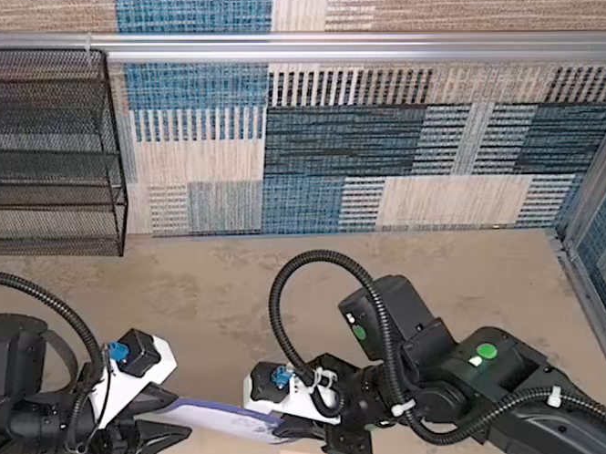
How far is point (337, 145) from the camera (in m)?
1.126
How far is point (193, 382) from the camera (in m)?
1.040
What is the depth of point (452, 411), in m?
0.536
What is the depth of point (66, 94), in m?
1.036
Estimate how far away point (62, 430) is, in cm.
60.8
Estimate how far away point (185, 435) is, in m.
0.688
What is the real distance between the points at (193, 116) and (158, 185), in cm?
14.7
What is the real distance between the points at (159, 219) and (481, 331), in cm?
74.9
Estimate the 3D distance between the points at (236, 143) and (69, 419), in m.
0.645
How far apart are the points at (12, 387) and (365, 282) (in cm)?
30.3
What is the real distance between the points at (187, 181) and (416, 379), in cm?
69.2
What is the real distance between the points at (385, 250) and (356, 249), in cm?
5.1
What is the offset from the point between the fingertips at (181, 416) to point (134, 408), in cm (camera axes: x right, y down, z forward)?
-4.8, -0.7, 0.0
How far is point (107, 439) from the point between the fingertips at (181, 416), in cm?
10.7
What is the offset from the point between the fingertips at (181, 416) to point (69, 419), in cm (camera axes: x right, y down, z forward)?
-9.5, -1.2, -9.3
